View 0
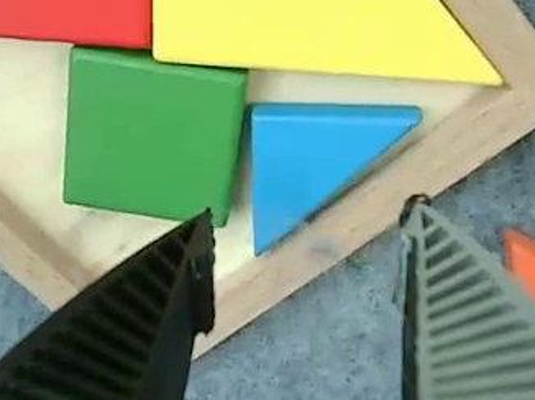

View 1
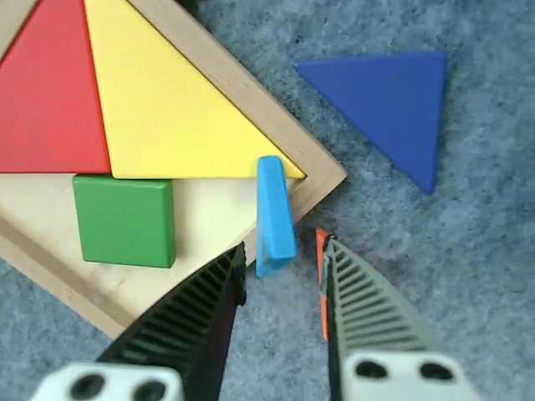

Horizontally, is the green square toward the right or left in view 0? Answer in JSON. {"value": "left"}
